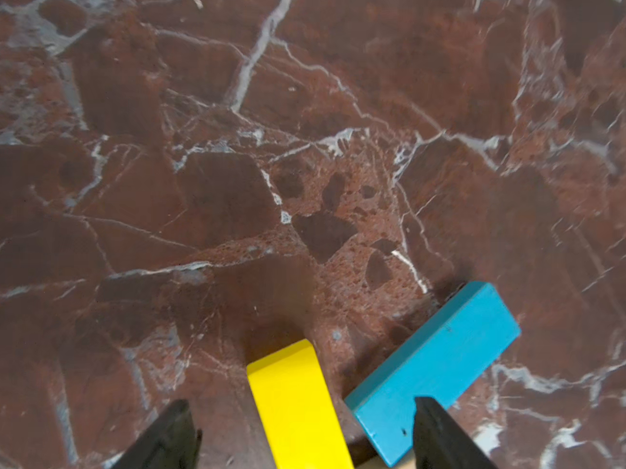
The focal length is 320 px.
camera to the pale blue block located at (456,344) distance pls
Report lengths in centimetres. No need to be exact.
approximately 15 centimetres
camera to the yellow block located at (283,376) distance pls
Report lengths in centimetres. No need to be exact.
approximately 14 centimetres
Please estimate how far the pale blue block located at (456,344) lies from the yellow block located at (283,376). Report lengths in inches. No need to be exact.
approximately 3 inches
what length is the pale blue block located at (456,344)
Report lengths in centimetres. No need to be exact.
approximately 9 centimetres
